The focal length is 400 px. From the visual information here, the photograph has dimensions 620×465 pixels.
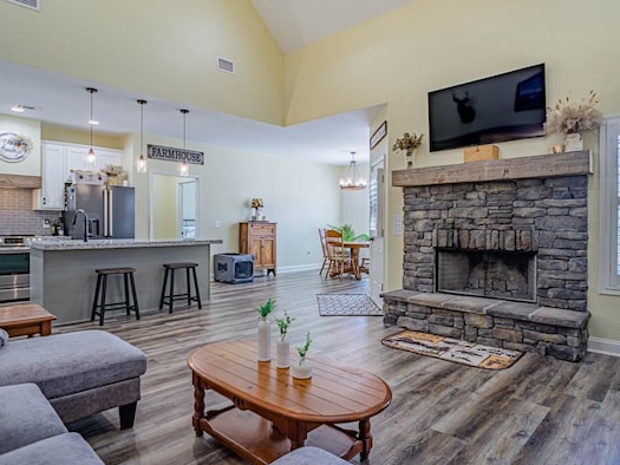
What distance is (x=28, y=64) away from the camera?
167 inches

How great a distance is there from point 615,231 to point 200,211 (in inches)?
275

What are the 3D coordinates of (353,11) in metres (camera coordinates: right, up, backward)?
(0.63, 3.19, -5.65)

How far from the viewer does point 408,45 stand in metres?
5.25

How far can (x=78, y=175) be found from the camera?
6801mm

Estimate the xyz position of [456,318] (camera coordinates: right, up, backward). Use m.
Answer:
(1.57, -0.92, -4.27)

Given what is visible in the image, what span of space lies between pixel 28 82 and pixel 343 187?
6.43 metres

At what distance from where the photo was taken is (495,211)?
172 inches

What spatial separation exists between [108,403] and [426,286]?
3.71 metres

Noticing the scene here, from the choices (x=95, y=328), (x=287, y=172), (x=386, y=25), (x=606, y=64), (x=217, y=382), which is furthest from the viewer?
(x=287, y=172)

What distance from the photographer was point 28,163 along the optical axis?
6.53m

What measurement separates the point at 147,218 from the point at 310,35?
14.7 ft

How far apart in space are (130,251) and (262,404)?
4.17 metres

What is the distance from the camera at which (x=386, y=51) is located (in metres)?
5.49

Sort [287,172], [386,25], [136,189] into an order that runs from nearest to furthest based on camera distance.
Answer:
1. [386,25]
2. [136,189]
3. [287,172]

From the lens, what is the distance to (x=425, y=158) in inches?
200

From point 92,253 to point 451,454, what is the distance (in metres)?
4.61

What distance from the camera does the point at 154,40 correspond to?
17.1 ft

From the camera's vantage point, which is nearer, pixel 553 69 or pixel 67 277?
pixel 553 69

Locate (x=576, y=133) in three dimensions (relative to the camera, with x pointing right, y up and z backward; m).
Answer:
(2.55, 0.94, -3.78)

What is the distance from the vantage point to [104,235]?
22.9 ft

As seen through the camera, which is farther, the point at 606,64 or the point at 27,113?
the point at 27,113

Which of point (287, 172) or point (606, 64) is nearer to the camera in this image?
point (606, 64)
